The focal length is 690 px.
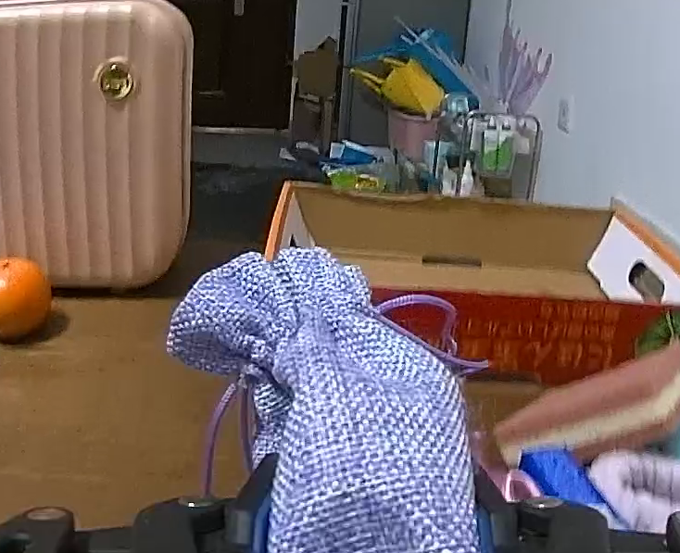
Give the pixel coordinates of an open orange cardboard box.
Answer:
(498, 275)

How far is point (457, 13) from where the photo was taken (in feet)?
9.619

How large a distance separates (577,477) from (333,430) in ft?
0.686

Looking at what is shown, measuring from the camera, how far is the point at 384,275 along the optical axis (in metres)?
0.626

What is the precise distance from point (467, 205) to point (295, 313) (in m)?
0.513

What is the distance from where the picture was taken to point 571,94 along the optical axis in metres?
1.878

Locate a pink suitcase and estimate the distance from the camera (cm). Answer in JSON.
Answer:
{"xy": [16, 146], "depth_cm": 48.2}

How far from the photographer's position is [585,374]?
461 mm

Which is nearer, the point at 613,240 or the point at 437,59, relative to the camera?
the point at 613,240

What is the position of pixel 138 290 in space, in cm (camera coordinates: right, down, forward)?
(-16.8, 1.1, 56.3)

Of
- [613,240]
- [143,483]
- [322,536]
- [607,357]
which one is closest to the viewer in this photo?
[322,536]

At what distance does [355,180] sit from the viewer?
2742 millimetres

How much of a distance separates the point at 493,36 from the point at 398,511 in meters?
2.745

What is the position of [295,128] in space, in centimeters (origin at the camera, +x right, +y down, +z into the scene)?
(-30.2, -100.4, 463.4)

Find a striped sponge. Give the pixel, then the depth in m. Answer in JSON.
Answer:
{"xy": [599, 409], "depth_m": 0.318}

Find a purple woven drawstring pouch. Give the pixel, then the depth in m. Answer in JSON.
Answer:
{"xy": [358, 424], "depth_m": 0.119}

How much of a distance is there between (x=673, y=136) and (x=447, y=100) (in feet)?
3.692

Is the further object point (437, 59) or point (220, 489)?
point (437, 59)

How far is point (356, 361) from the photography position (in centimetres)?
13.6

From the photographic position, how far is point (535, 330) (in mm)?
445

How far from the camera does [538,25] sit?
6.923ft
